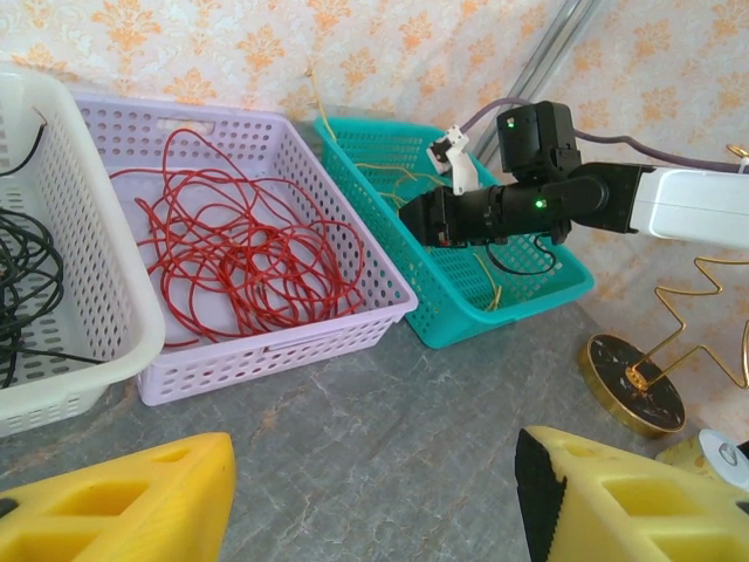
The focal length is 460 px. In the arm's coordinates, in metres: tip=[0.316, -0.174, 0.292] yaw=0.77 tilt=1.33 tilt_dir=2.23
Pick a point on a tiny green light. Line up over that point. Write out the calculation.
Tiny green light: pixel (537, 203)
Where the gripper would land: below the image
Gap right in the image ≈ 0.203 m
Gap up in the image ≈ 0.336 m
Image right, in the arm's axes = (cos(yaw), sin(yaw)) = (cos(0.77), sin(0.77)) = (0.718, 0.696)
Image up, in the arm's axes = (-sin(yaw), cos(yaw)) = (-0.696, 0.718)
Move = gap right × image right + gap up × image up = 0.203 × (0.718, 0.696) + 0.336 × (-0.696, 0.718) = (-0.088, 0.383) m
New position = tip + move = (0.316, -0.174) + (-0.088, 0.383) = (0.228, 0.209) m
Distance to move = √((-0.088)² + 0.383²) = 0.393 m
Lined up already (within 0.02 m)? 0.393 ≥ 0.02, so no
